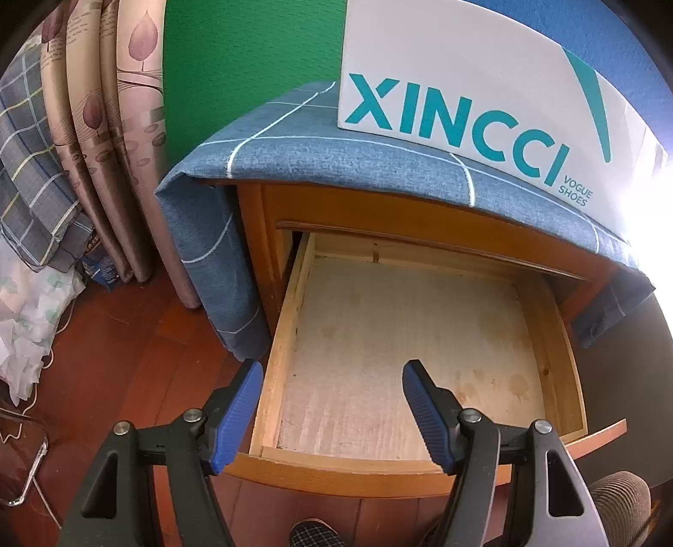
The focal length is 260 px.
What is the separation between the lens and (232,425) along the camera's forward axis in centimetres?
7.1

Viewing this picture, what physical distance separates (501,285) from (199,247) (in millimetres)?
442

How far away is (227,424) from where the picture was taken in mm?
67

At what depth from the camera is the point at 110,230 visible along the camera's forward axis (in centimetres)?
51.1

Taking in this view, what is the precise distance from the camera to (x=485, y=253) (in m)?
0.197

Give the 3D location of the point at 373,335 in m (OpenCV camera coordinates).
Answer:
(0.045, 0.076, 0.316)

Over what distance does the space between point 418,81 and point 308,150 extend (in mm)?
91

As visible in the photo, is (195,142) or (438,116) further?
(195,142)

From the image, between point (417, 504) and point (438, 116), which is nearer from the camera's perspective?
point (438, 116)

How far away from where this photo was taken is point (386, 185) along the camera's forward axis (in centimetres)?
12.7

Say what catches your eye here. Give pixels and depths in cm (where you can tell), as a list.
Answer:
- blue-clothed cabinet (336, 158): 12.6 cm
- open drawer (404, 360)

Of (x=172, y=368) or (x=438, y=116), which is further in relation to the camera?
(x=172, y=368)

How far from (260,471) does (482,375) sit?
0.291 metres

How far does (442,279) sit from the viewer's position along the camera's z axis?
1.265 feet

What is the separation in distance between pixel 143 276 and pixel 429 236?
79.0 centimetres

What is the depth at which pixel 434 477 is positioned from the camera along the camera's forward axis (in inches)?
4.36

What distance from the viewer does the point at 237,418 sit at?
7.7cm

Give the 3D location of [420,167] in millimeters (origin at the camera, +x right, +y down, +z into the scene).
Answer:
(45, -58, 129)
